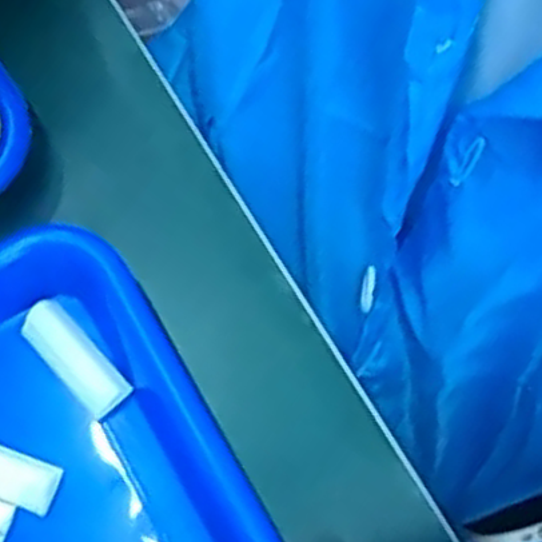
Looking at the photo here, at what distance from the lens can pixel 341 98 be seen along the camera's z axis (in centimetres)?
35.1

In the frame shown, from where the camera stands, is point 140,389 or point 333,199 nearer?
point 140,389

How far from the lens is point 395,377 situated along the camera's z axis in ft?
1.370

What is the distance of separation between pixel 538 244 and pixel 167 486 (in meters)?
0.155

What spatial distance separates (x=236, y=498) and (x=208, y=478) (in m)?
0.013

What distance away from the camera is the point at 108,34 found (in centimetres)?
40.9

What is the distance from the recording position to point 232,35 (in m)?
0.367

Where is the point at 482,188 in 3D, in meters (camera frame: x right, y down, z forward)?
(0.067, -0.026, 0.304)

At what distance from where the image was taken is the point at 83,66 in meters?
0.405

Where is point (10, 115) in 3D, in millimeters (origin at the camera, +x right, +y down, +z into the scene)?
(-99, -59, 354)

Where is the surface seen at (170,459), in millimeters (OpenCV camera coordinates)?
(-37, 69, 343)

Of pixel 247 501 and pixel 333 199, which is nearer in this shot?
pixel 247 501

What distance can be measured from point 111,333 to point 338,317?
0.386ft

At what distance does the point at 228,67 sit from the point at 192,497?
167 millimetres

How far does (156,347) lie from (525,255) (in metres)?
0.134

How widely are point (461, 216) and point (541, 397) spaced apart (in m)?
0.087

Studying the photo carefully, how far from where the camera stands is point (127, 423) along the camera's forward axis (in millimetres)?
349

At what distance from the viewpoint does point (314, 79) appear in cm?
35.2

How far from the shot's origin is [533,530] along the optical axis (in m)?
0.563

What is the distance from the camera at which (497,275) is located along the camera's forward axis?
312 millimetres
